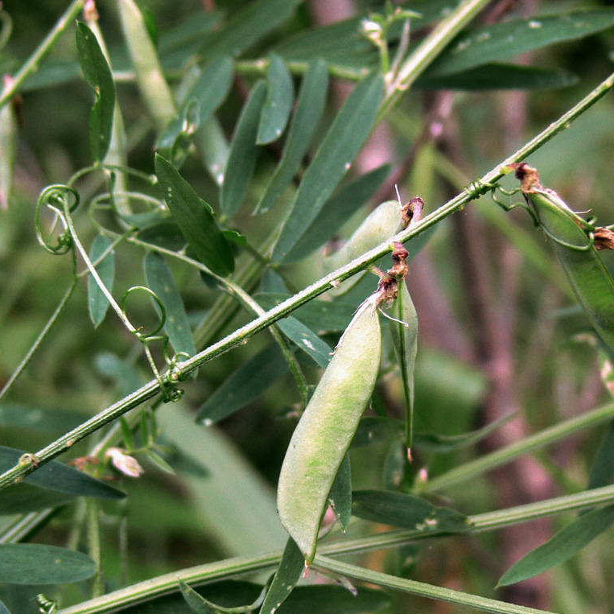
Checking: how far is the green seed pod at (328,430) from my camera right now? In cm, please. It's roughly 9.2 cm from the lens.
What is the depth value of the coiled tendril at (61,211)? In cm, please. I'd say 11.0 cm.
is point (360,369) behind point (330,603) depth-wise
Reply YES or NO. NO.
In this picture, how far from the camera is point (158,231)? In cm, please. It's about 12.1 cm away.
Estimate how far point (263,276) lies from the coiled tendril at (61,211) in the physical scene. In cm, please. About 2.7 cm, straight-line.
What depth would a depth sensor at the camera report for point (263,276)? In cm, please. Estimated at 12.3 cm.
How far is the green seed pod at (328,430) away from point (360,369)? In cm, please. That's roughly 0.7 cm.
